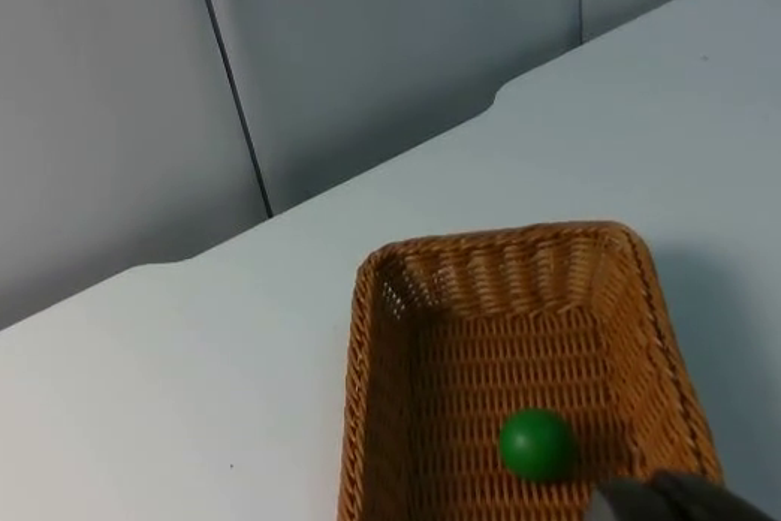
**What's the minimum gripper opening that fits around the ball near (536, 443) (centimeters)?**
Approximately 4.3 cm.

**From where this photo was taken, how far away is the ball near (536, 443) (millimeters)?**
Approximately 533 mm.

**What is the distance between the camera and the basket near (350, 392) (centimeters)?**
Approximately 57.1 cm.

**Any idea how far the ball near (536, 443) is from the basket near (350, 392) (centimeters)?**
Approximately 11.5 cm.

